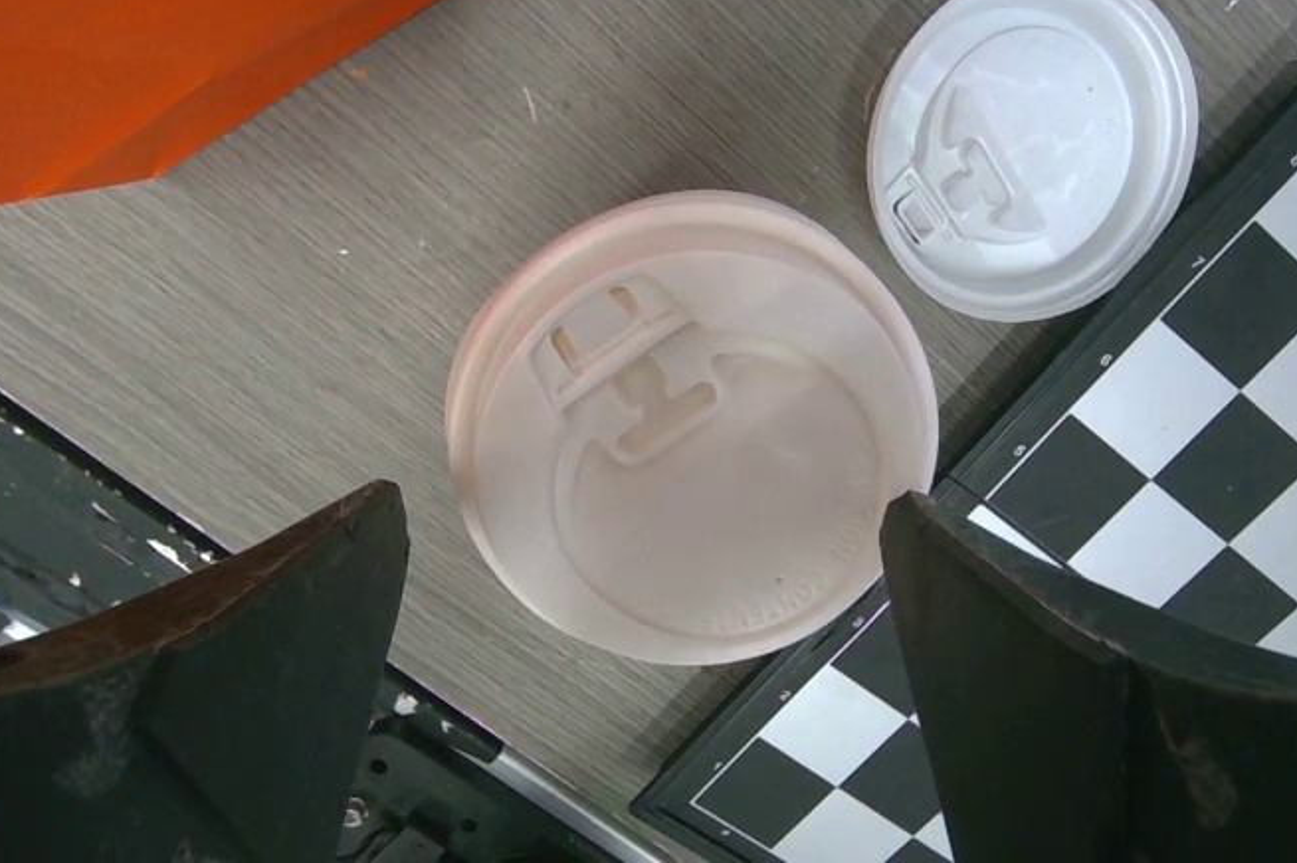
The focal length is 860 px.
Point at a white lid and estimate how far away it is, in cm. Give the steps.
Position in the image: (1034, 135)
Edges: (905, 268), (1160, 14)
Apparent size = sqrt((1160 - 905)^2 + (268 - 14)^2) = 360 px
Physical size ≈ 9.3 cm
Distance = focal length * physical size / apparent size = 860 * 9.3 / 360 = 22.2 cm
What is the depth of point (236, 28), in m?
0.17
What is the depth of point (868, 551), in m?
0.15
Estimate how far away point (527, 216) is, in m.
0.25
